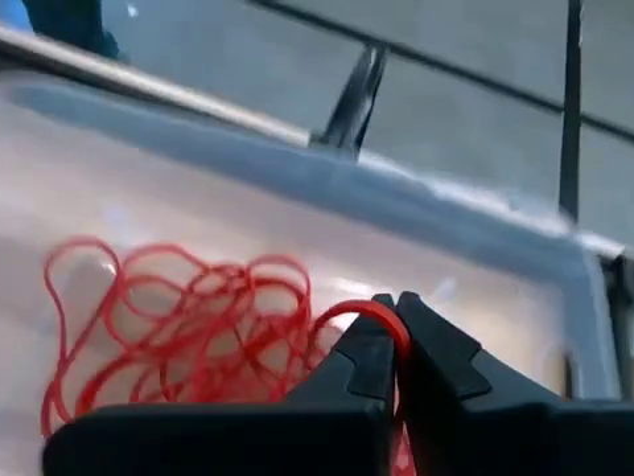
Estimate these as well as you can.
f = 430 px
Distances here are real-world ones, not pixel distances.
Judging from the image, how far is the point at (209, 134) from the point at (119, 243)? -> 6.4 centimeters
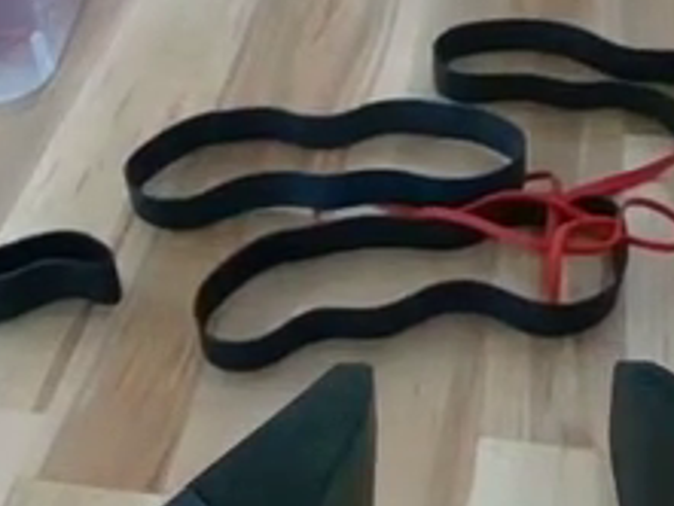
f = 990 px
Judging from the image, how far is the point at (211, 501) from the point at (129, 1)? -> 41.9 centimeters
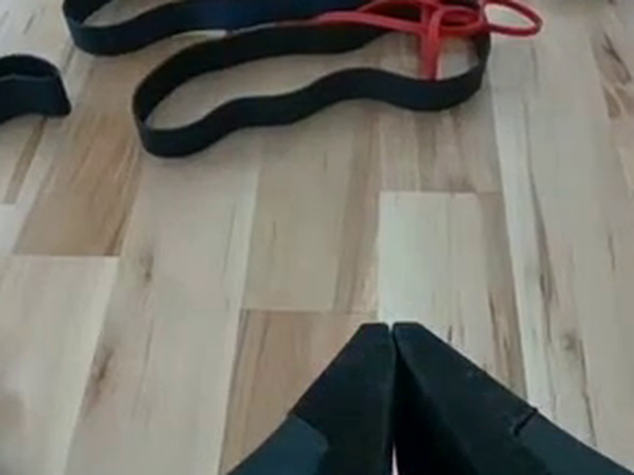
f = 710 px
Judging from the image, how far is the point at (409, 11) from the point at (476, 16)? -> 3.1 centimeters
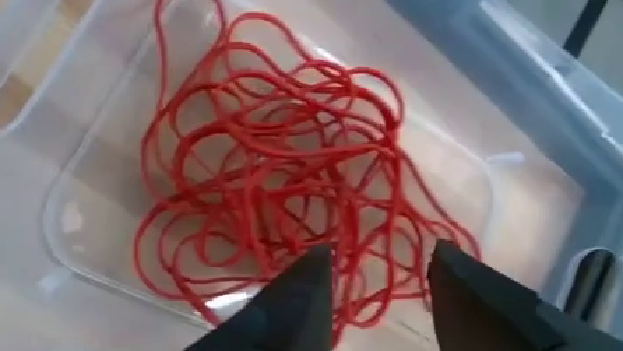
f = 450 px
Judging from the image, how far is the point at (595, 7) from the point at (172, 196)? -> 173.0 centimeters
